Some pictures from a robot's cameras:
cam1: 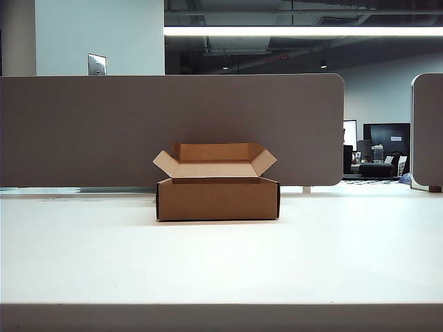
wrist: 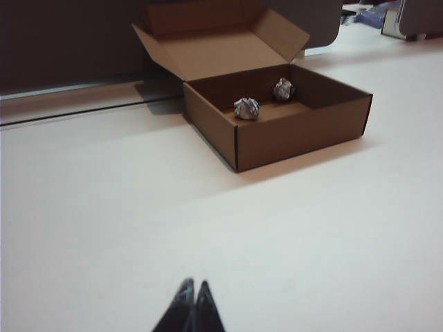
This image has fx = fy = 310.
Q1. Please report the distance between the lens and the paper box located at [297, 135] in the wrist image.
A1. From the lens, the paper box located at [297, 135] in the wrist image is about 39.8 centimeters away.

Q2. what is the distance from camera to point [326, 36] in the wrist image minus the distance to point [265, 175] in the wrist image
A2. Along the optical axis, point [326, 36] in the wrist image is offset behind point [265, 175] in the wrist image by 42.1 centimeters.

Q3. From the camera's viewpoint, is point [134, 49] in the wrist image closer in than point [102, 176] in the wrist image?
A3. no

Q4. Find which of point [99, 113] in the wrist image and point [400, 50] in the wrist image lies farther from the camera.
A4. Between point [99, 113] in the wrist image and point [400, 50] in the wrist image, the greater distance from the camera belongs to point [400, 50] in the wrist image.

